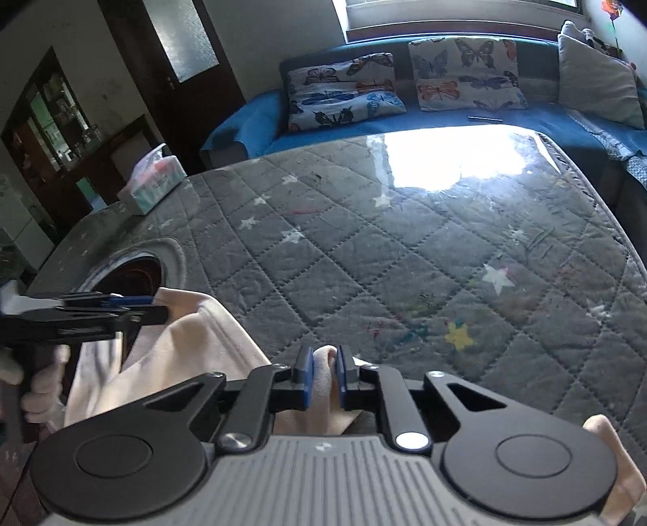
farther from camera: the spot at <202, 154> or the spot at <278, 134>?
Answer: the spot at <278, 134>
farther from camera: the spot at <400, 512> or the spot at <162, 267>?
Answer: the spot at <162, 267>
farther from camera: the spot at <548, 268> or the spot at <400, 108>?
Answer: the spot at <400, 108>
